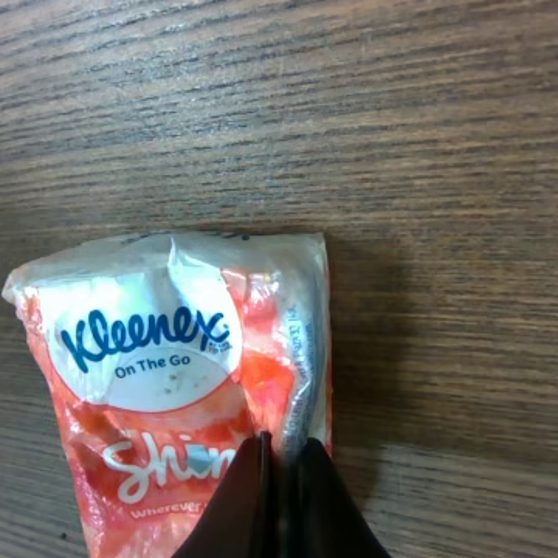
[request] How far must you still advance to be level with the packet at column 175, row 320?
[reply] About 0.007 m
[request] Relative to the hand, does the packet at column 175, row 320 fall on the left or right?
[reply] Left
